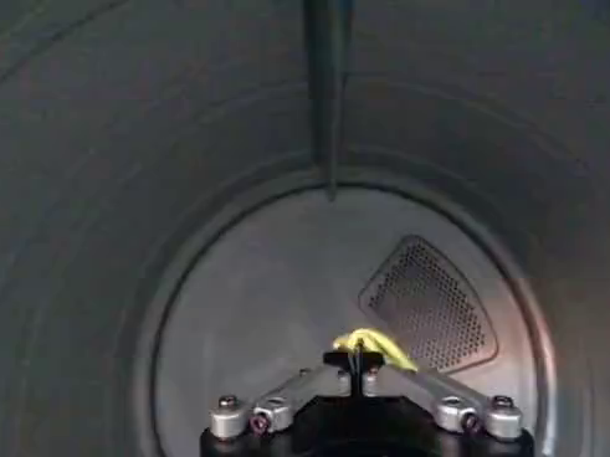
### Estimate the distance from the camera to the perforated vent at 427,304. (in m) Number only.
0.667

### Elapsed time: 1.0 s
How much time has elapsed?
The elapsed time is 1.0 s.

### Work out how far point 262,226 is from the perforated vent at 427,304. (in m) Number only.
0.301

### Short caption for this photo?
Gripper inside a dryer drum

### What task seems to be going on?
Loading or unloading a dryer

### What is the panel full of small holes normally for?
It lets air pass through the drum.

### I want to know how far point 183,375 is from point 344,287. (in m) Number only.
0.297

